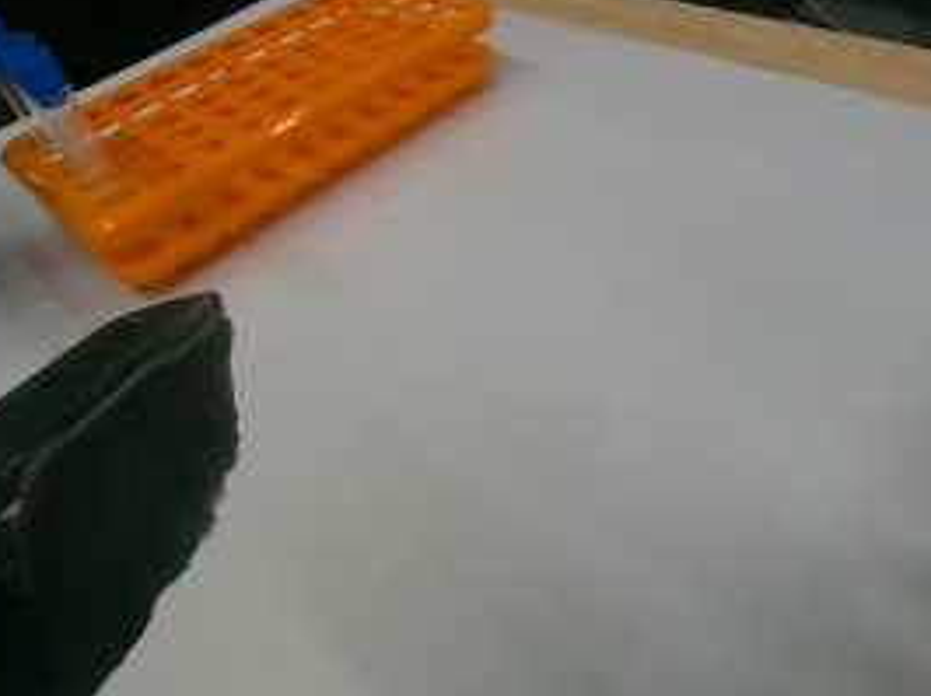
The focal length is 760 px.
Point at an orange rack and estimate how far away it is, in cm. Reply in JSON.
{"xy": [243, 124], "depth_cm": 36.9}
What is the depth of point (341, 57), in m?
0.41
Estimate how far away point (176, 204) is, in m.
0.34
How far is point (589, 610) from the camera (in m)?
0.22
